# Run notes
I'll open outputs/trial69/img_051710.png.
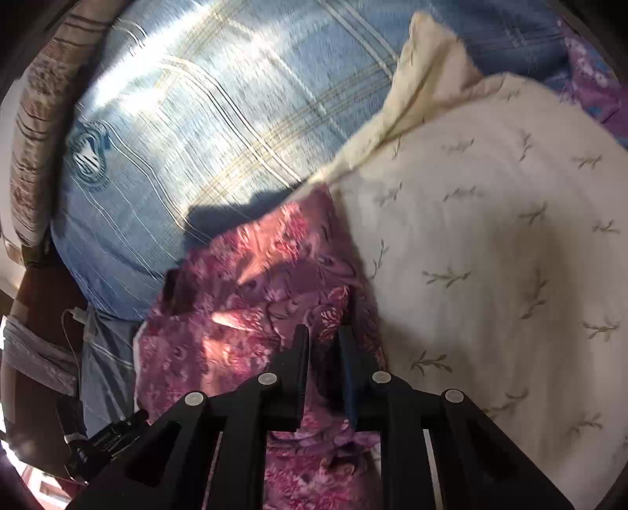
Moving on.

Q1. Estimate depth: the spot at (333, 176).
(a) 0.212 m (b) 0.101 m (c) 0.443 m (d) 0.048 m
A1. a

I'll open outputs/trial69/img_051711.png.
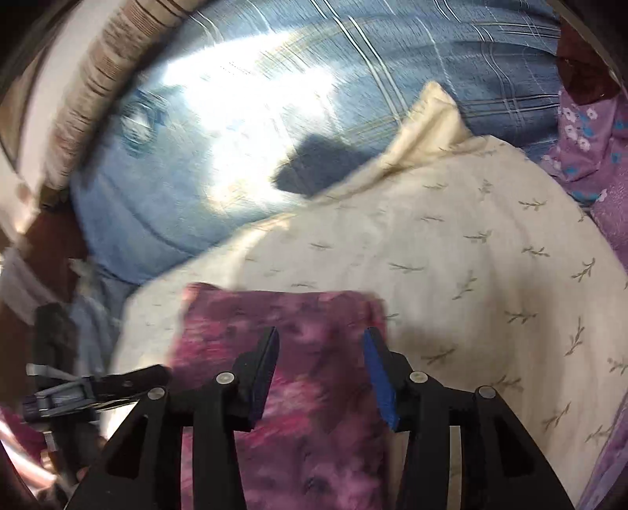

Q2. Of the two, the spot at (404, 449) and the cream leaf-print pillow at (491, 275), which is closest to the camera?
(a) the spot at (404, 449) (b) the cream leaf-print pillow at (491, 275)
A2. a

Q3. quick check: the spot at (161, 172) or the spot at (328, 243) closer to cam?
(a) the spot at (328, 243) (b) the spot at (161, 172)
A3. a

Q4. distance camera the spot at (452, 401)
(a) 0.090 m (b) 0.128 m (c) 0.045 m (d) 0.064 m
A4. d

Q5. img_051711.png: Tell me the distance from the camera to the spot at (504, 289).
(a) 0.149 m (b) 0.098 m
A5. a

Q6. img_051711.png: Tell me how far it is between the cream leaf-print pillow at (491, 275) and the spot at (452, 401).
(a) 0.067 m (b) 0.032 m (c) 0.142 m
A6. c

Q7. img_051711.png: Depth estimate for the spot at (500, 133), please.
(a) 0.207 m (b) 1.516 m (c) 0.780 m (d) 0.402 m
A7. a

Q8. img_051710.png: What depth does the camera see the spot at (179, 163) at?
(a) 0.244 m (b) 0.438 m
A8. a

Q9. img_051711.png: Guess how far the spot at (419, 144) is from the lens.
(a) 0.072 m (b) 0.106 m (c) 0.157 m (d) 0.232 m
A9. d

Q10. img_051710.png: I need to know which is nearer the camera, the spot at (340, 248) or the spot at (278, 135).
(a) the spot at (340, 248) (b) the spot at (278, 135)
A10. a

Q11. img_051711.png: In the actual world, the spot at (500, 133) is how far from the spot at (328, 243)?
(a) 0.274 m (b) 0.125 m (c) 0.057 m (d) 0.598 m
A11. a

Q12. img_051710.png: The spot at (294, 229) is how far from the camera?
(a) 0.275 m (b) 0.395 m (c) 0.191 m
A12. c

